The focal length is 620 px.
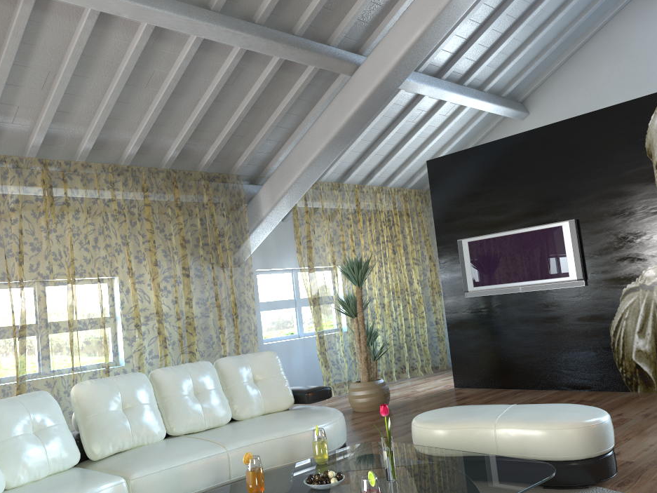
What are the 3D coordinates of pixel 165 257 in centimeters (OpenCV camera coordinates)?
(-296, 19, 1129)

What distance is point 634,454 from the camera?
369cm

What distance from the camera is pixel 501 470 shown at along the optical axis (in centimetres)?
261

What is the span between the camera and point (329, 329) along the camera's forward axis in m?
13.4

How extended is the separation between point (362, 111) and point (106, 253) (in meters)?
5.87

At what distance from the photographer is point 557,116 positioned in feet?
25.6

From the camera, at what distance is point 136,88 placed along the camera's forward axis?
5248mm

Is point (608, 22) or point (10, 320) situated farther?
point (10, 320)

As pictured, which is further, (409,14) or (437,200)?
(437,200)

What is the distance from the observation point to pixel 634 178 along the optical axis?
5554 millimetres

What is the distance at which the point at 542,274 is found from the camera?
6139mm

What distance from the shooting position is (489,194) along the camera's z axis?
21.7ft

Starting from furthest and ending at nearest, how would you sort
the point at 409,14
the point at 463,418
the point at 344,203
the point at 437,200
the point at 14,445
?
the point at 344,203 → the point at 437,200 → the point at 409,14 → the point at 463,418 → the point at 14,445

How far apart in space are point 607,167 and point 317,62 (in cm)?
283

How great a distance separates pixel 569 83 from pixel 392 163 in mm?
2388

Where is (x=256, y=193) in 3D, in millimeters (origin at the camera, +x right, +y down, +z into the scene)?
(-820, -605, 7064)

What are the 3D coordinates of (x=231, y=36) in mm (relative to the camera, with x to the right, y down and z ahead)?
(-759, -1632, 4844)

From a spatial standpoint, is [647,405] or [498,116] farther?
[498,116]

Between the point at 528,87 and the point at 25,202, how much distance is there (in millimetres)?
8103

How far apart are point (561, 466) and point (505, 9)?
4.77 metres

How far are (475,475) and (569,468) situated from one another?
848 millimetres

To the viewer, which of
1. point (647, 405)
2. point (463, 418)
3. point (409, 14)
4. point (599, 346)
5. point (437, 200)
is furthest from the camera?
point (437, 200)

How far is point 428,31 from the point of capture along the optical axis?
17.3 ft
